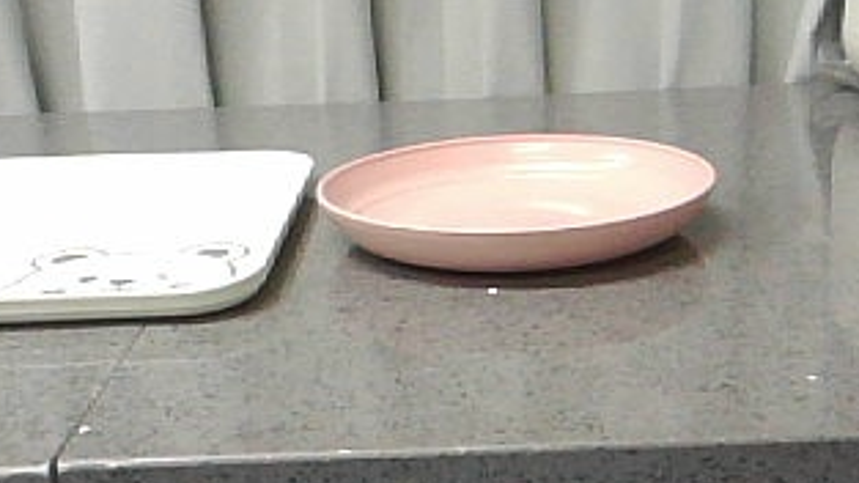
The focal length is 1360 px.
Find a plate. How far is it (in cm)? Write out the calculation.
Pixel: (498, 201)
Opposite edges: (319, 203), (703, 203)
Size in the image = 703 - 319 = 384 px
True size: about 19.4 cm
Depth = focal length * true size / size in the image = 1360 * 19.4 / 384 = 68.7 cm
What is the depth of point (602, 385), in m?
0.51
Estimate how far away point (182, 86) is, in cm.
107.6
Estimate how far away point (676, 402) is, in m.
0.49
